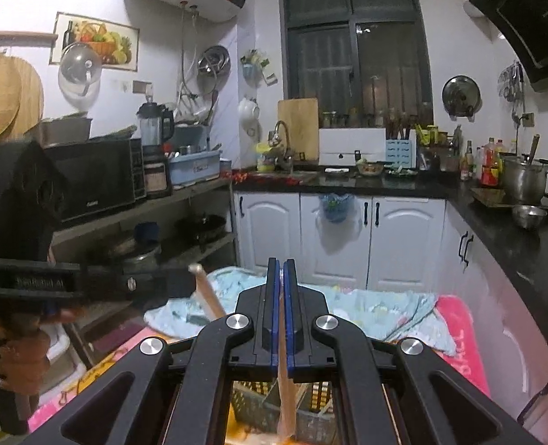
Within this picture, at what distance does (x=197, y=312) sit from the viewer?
2.149 ft

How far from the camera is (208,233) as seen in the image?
1.581m

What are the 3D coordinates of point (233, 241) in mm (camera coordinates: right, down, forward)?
(-263, 122, 1777)

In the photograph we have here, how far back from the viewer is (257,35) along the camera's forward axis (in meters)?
1.881

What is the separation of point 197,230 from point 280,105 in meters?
1.137

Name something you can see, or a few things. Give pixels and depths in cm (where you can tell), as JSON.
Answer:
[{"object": "basket", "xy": [256, 402], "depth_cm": 33.9}, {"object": "blue cloth", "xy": [372, 304], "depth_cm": 69.0}, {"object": "blanket", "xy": [462, 335], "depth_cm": 50.3}, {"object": "chopstick", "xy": [286, 393]}]

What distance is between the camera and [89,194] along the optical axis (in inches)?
32.79

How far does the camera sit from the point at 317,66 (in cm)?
198.0

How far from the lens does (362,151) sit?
6.087 feet

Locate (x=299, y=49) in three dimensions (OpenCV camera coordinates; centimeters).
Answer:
(21.4, -146.2, 198.9)

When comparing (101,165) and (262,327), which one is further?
(101,165)

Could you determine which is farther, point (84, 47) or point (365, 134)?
point (365, 134)

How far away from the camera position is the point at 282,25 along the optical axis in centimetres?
182.2

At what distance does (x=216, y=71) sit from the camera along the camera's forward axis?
5.467 feet

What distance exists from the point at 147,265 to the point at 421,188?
1.415m

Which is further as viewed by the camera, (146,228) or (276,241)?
(276,241)

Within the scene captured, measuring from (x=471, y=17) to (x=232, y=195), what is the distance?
222.4 centimetres

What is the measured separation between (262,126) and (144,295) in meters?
2.109
